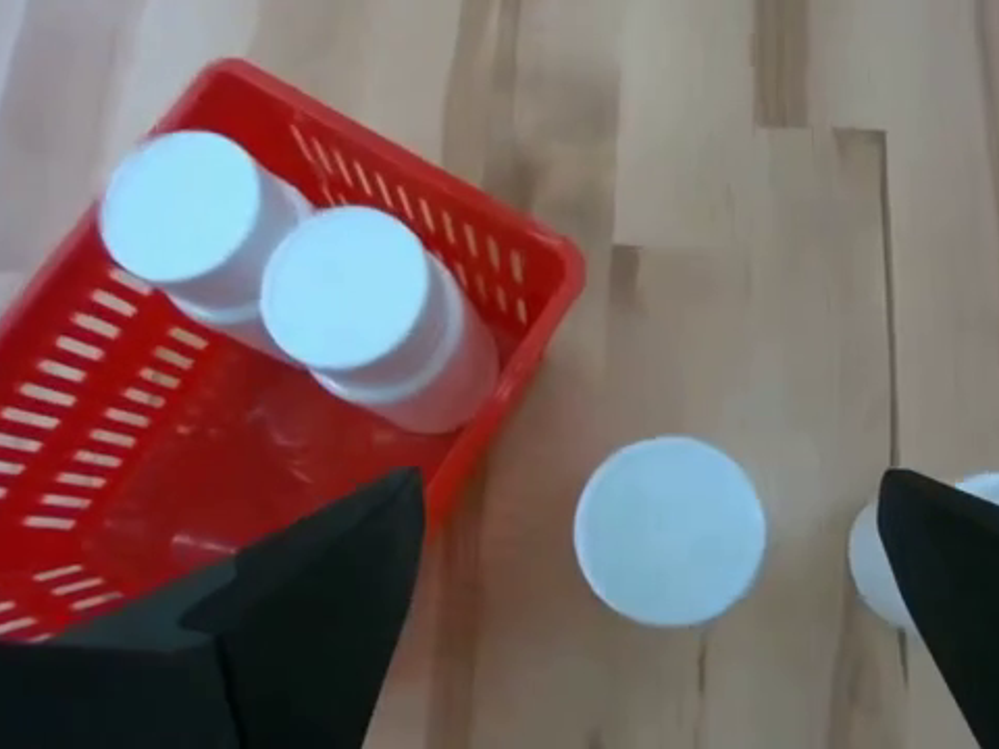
Query: Along the direction of approach, how far does the red basket at (171, 450) lie ahead of the tips?
1. 2 inches
2. 4 inches
3. 1 inch
Result: 2.
Query: Left or right: where is the red basket at (171, 450) relative to the jaws?
1. right
2. left
Result: 2.
